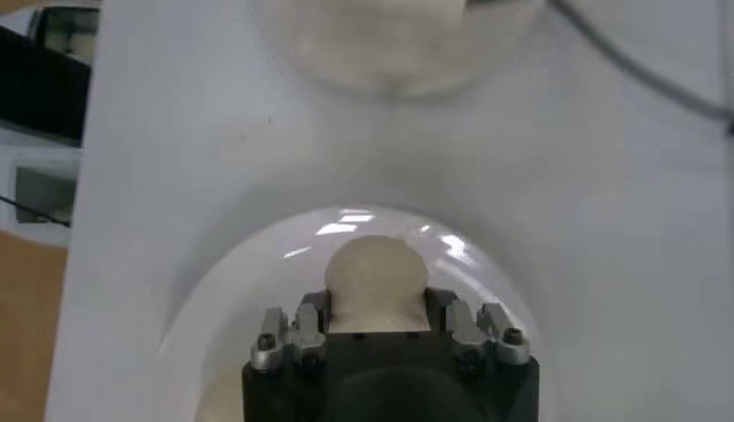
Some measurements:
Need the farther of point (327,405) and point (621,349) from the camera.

point (621,349)

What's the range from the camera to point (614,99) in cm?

35.9

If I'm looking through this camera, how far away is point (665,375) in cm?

33.1

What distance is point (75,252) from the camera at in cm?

31.4

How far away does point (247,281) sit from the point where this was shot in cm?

30.2

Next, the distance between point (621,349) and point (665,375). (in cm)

4.6

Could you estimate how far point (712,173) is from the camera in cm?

35.6

